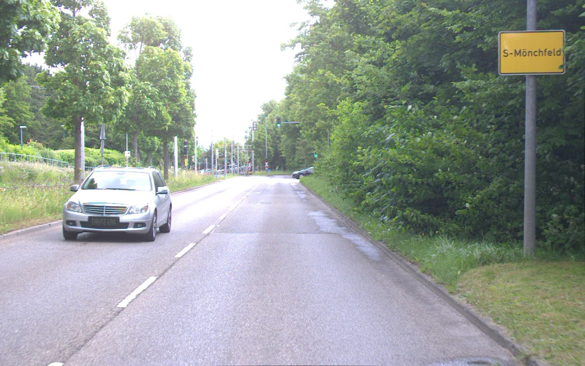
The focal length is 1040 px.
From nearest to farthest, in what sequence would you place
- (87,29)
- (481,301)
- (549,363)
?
(549,363), (481,301), (87,29)

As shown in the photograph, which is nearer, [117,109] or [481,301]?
[481,301]

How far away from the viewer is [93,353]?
844 cm

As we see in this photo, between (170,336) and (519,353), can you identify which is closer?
(519,353)

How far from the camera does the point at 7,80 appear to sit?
21.6 m

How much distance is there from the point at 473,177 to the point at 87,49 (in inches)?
798

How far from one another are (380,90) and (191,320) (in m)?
13.3

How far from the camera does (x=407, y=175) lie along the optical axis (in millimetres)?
17093

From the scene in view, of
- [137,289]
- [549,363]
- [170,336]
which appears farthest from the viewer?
[137,289]

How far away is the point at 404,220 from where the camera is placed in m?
19.2

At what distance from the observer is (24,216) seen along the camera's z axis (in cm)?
2290

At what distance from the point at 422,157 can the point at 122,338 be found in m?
8.74

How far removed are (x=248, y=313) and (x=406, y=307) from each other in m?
1.79

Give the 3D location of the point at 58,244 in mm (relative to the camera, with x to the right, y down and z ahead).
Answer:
(-4221, 1172, 18986)

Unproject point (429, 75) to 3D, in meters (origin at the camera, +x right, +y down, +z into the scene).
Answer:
(3.06, -2.26, 22.97)

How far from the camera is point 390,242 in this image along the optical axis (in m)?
19.5

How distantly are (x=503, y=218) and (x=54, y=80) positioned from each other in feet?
73.8

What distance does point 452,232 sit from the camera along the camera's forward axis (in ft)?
54.1

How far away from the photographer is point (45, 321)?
10.0 meters

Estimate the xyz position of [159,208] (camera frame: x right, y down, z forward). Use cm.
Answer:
(-260, 58, 2076)

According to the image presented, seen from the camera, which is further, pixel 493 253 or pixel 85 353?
pixel 493 253

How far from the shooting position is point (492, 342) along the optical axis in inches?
361

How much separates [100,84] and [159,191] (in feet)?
44.3
